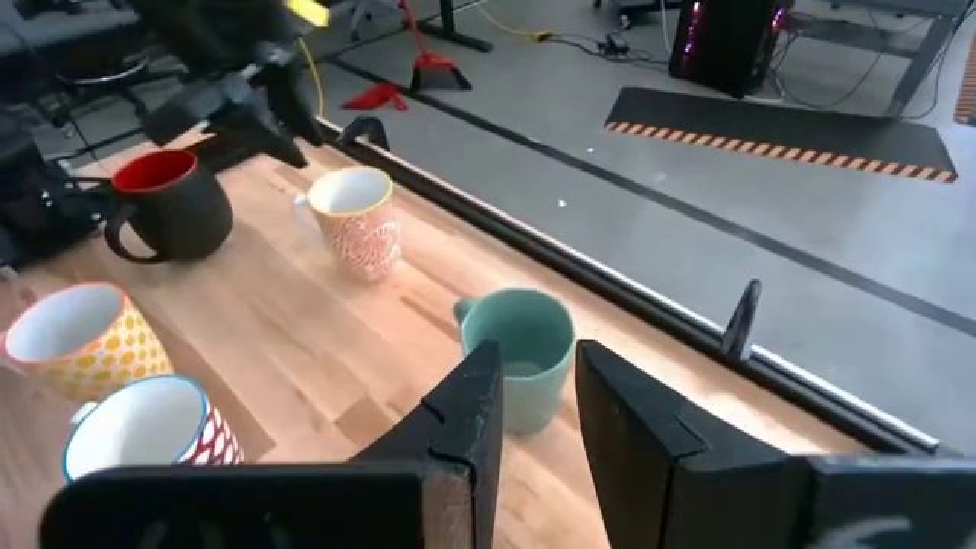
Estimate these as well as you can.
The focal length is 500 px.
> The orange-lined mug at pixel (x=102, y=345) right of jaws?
No
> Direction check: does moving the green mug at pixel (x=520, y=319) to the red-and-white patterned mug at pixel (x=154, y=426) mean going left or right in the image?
Left
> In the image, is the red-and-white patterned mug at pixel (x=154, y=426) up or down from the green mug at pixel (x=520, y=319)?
Down
